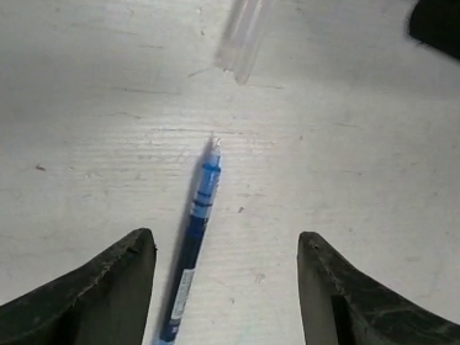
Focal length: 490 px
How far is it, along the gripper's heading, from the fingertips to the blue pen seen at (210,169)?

6.4cm

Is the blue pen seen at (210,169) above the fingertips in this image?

yes

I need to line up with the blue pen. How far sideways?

0.9cm to the left

